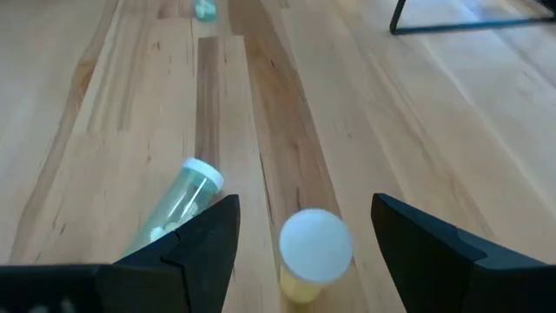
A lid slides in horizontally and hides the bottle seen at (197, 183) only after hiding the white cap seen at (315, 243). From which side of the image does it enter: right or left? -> right
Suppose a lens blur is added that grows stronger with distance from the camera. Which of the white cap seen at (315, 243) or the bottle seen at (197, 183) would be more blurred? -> the bottle
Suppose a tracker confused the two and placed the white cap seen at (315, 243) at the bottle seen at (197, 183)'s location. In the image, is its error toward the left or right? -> left
